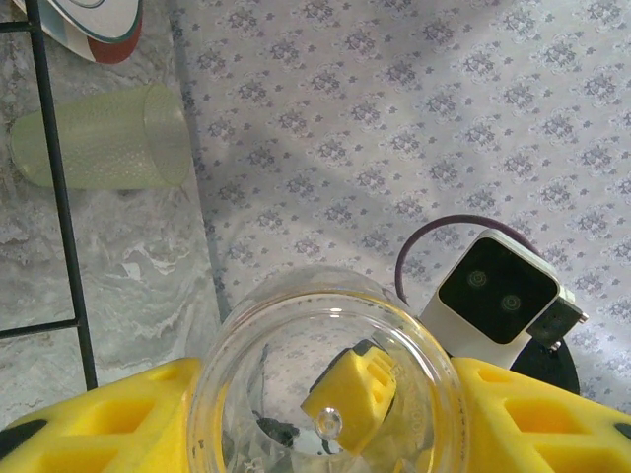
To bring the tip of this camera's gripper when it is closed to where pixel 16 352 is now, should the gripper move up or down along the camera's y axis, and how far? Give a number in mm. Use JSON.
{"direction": "down", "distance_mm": 49}

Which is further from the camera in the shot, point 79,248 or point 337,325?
point 79,248

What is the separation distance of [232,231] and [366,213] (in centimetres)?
25.6

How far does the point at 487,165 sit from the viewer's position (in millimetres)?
683

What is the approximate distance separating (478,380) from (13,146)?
0.352 m

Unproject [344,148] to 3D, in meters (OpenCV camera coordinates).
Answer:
(0.043, -0.159, 0.692)

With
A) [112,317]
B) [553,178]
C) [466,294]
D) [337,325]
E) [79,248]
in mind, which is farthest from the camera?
[553,178]

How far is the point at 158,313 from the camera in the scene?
0.484 meters

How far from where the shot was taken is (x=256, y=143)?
2.291ft

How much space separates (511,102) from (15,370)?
29.17 inches

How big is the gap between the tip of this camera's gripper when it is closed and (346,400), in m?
0.014

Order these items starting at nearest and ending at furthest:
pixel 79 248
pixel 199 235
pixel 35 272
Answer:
1. pixel 35 272
2. pixel 79 248
3. pixel 199 235

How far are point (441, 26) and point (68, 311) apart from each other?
0.663 meters

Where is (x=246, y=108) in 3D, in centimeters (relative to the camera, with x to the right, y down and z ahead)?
(-13.0, -22.8, 68.6)

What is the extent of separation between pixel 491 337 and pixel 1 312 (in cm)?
32.2

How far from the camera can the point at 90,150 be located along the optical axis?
275 millimetres

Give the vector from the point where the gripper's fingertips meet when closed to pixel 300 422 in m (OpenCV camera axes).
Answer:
(-0.006, 0.004, -0.012)

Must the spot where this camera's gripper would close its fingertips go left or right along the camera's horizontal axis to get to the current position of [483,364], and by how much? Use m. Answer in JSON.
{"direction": "right", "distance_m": 0.035}

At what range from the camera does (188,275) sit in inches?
22.89

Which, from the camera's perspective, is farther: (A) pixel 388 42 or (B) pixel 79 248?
(A) pixel 388 42

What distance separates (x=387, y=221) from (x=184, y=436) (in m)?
0.663

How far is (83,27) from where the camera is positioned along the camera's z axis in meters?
0.333

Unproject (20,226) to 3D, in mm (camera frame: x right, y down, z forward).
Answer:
(-229, -8, 292)

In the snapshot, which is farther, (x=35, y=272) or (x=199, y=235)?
(x=199, y=235)

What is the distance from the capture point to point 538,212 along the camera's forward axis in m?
0.695

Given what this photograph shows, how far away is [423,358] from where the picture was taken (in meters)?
0.079

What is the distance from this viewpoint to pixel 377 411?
79 millimetres
